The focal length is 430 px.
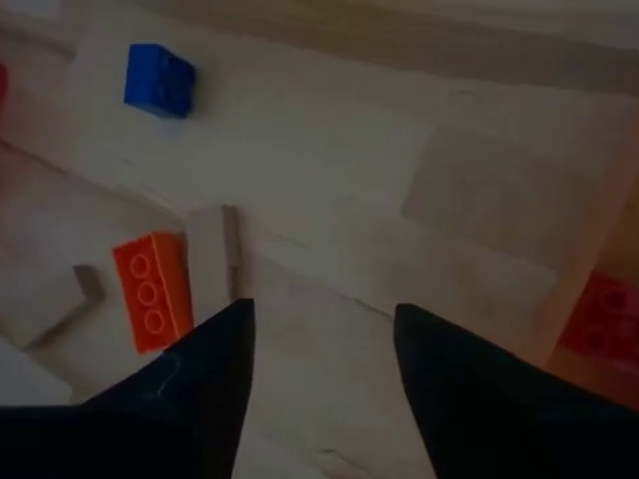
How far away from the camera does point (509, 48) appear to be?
196 millimetres

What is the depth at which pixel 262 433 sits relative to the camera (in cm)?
23.5

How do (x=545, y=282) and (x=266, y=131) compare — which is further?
(x=266, y=131)

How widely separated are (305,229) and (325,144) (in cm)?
4.5

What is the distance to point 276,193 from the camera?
23.3 cm

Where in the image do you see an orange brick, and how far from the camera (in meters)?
[149,292], 0.236 meters

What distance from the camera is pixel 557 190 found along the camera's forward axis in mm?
190

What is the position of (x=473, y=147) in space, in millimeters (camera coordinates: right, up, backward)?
(69, 42, -201)

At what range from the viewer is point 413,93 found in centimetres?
20.9

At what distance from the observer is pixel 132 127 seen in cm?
26.5

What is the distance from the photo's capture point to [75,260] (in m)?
0.282

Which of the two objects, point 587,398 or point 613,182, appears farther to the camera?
point 613,182

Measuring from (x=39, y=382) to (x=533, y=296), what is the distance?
31.9cm

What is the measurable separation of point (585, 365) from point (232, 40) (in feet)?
0.775

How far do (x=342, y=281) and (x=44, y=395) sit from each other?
23.7 cm

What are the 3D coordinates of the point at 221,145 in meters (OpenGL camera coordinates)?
(-0.056, 0.054, -0.244)

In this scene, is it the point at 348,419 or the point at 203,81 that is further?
the point at 203,81

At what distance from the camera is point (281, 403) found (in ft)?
0.760
